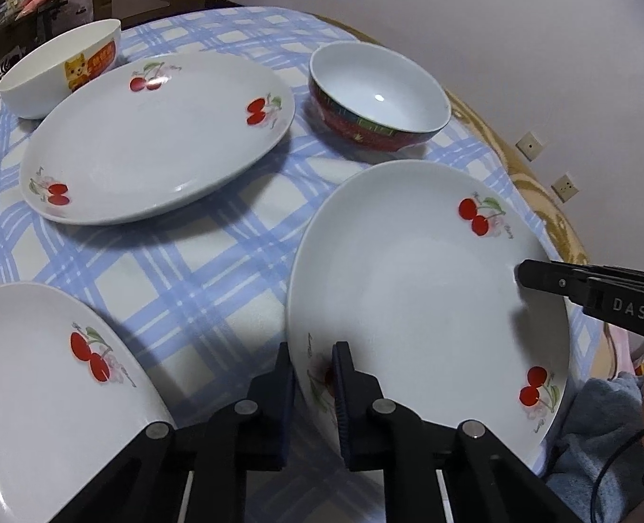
Prompt: depth of the point at [464, 349]
Tell me briefly.
Response: About 15.6cm.

Prompt: Along the viewing direction, how far away is the point at [195, 427]? Tell me briefly.
Response: Close to 7.0cm.

Prompt: Tell me how far into the scene the point at [281, 490] sits, measured from the camera. Tell me briefly.
Response: About 10.8cm.

Prompt: The point at [206, 125] vs the point at [427, 353]: is the first one farther from the camera? Answer yes or no.
Response: yes

Prompt: What's farther from the viewpoint: the point at [72, 226] or the point at [409, 487]? Tell me briefly.
Response: It's the point at [72, 226].

Prompt: How far are the point at [464, 349] and the point at [195, 427] from each other? Tell me briefly.
Response: Roughly 15.1cm.

